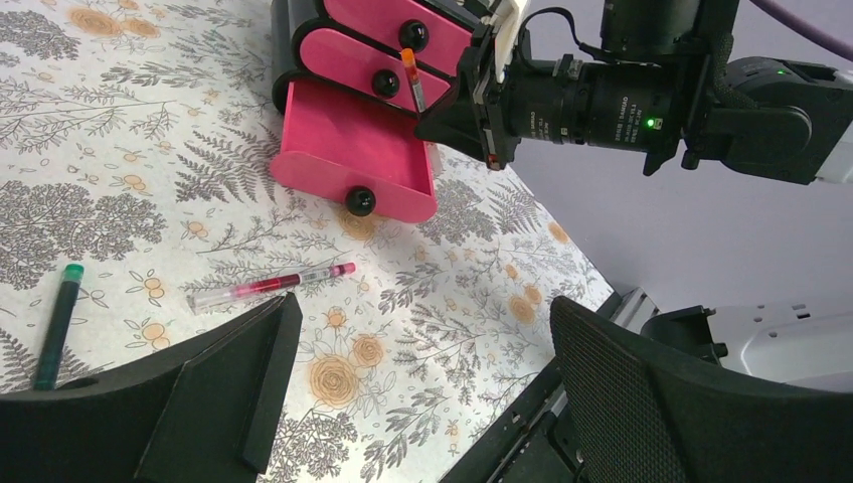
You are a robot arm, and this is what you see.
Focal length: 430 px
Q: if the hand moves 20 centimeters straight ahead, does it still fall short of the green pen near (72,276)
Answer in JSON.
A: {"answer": false}
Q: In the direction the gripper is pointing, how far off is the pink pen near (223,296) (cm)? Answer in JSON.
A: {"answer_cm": 9.1}
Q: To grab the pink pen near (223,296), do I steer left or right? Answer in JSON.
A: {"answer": "left"}
